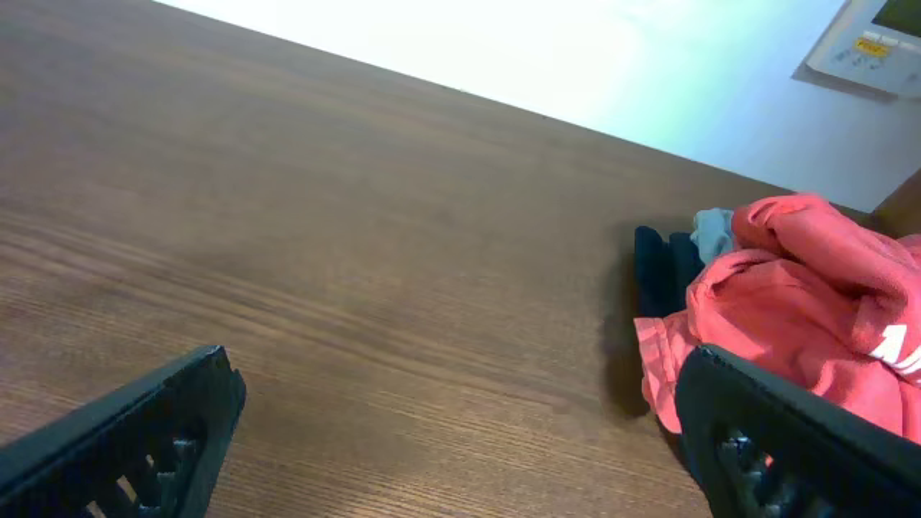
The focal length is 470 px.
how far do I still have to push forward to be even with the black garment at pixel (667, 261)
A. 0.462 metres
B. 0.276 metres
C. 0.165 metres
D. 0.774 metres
B. 0.276 metres
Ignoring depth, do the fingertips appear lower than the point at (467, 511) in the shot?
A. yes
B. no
B. no
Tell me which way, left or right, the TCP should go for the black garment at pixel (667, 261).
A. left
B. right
B. right
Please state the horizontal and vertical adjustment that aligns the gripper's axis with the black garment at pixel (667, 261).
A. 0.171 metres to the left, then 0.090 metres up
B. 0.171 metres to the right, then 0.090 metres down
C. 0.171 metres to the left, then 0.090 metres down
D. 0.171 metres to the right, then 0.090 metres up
B. 0.171 metres to the right, then 0.090 metres down
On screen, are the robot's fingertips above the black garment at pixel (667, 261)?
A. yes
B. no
B. no
